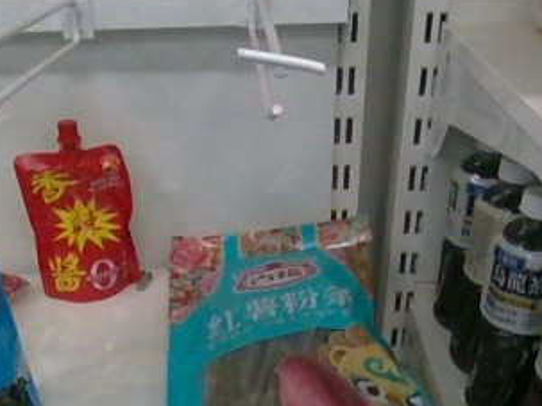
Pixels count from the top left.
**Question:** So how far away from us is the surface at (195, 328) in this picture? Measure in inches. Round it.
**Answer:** 24 in

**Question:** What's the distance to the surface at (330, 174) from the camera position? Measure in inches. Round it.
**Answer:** 28 in

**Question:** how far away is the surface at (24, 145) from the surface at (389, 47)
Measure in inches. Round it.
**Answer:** 14 in

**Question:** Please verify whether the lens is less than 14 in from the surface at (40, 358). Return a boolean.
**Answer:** false

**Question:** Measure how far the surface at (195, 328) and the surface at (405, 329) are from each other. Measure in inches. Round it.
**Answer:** 11 in

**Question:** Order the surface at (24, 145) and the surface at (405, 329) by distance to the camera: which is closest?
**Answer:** the surface at (24, 145)

